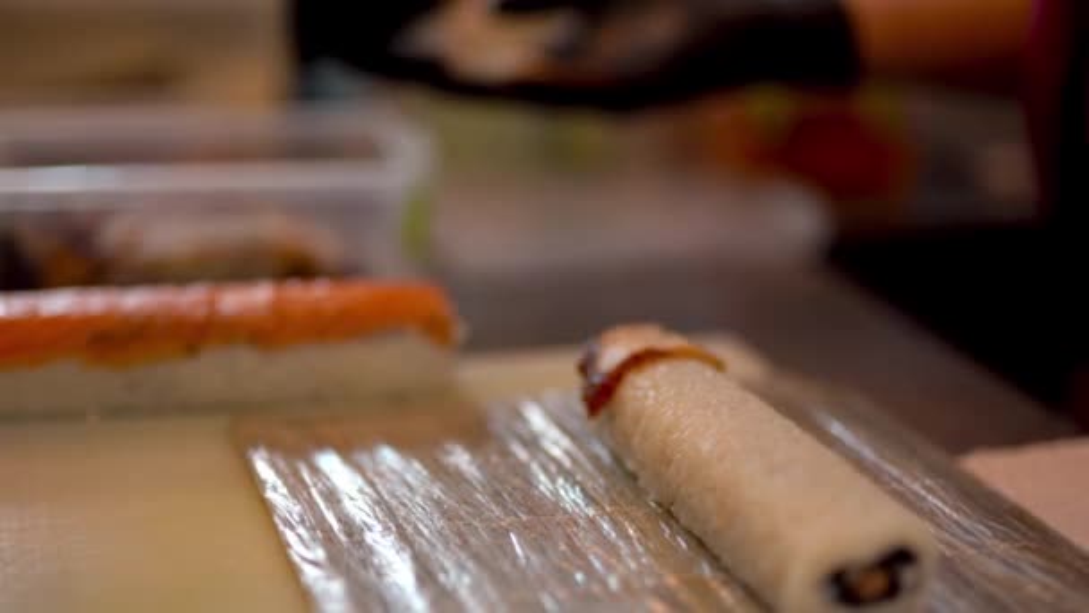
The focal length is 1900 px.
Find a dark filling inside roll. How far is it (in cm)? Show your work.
Pixel: (874, 579)
Edges: (831, 595), (916, 561)
Size in the image = √((916 − 831)² + (595 − 561)²) = 92 px
True size ≈ 2.2 cm
Distance = focal length × true size / size in the image = 1900 × 2.2 / 92 = 45.4 cm
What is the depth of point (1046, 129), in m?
0.583
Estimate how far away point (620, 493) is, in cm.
52.3
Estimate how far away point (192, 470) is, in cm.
54.0
